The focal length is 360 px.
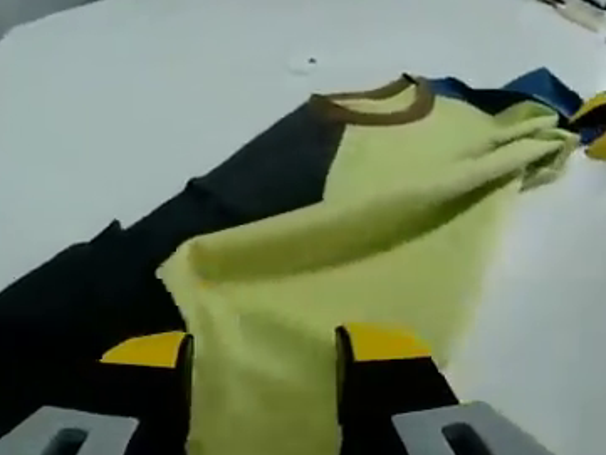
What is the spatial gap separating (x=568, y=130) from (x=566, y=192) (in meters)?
0.078

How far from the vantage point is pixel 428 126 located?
0.288 m

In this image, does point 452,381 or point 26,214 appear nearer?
point 452,381

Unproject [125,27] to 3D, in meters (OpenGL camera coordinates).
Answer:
(-0.290, 0.321, -0.463)

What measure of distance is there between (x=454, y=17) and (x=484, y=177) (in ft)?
1.831

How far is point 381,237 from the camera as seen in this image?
0.626 feet

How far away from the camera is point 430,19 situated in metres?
0.550

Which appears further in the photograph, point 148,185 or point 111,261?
point 148,185

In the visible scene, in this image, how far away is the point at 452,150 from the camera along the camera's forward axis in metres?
0.267

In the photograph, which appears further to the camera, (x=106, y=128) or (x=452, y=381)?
(x=106, y=128)

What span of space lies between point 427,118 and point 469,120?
0.155 ft

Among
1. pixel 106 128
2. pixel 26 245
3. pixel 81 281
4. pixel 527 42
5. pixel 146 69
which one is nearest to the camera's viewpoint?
pixel 81 281

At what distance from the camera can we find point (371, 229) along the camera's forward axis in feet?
0.615

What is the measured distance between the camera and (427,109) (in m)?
0.306

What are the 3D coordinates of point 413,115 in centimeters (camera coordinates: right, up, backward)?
(10.1, 9.7, -29.8)

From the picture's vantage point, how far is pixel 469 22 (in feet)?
1.884

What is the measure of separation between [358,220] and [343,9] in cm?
51.8

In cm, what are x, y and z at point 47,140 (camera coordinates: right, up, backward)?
(-23.4, 7.2, -25.9)

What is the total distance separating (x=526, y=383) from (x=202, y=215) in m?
0.211

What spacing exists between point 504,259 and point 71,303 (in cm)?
24.5

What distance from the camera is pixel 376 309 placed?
0.166 meters

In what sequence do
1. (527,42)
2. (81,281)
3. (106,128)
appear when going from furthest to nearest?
(527,42) → (106,128) → (81,281)

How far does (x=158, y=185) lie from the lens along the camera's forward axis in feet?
0.763
